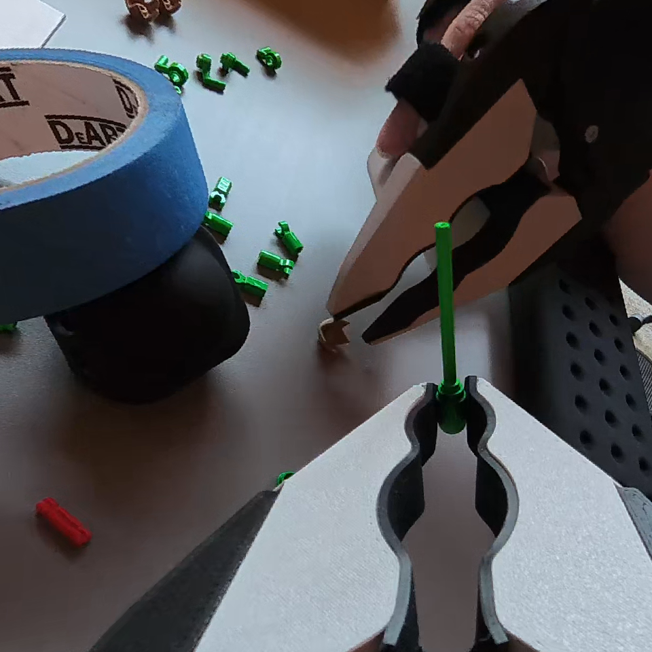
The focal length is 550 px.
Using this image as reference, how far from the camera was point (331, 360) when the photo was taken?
0.772ft

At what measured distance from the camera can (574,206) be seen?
216 millimetres

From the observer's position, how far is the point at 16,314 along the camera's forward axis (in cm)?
14.8

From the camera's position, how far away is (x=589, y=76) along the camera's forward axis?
18.5 centimetres

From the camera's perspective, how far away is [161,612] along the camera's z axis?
7.5 centimetres

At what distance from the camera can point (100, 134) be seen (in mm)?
210

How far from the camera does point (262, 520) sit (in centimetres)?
9.0

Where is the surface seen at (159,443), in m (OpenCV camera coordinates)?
(-0.049, 0.040, 0.186)

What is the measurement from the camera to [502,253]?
0.22 metres

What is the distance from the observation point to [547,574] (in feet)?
0.22

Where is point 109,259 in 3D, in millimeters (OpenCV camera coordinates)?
(-47, -12, 151)
